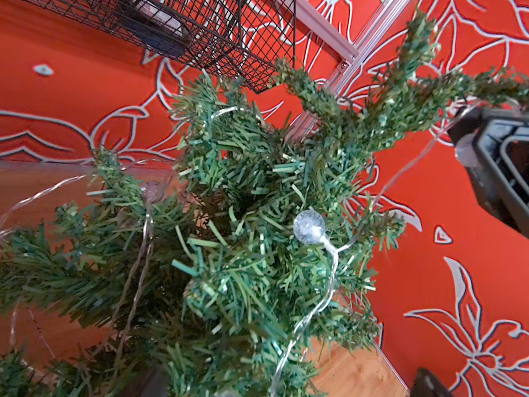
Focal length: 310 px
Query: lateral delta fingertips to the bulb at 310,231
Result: The left/right gap between the gripper fingers and the bulb at 310,231 measures 0.4 inches to the right.
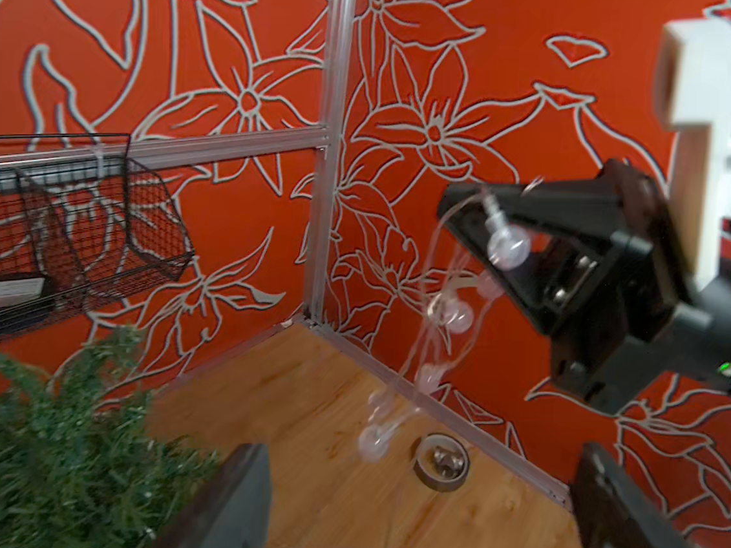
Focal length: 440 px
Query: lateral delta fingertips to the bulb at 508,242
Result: The left/right gap between the gripper fingers and the bulb at 508,242 measures 1.5 inches to the right.
